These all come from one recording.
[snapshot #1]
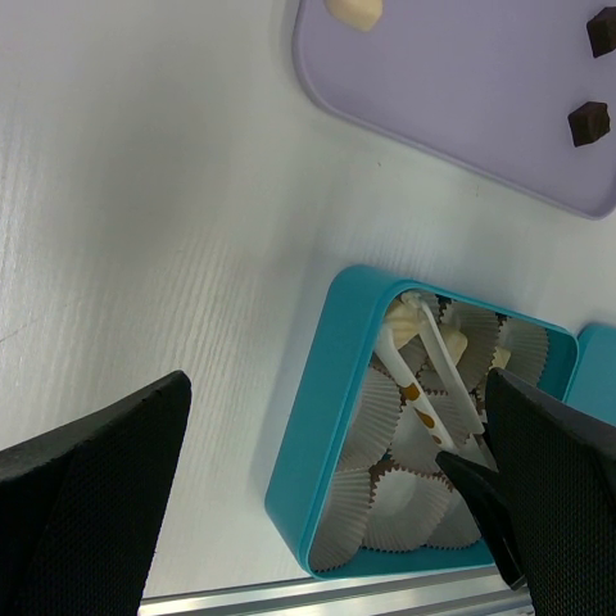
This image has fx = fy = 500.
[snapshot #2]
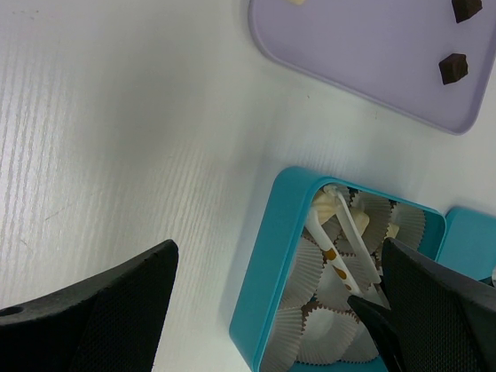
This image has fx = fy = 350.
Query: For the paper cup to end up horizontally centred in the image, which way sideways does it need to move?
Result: left
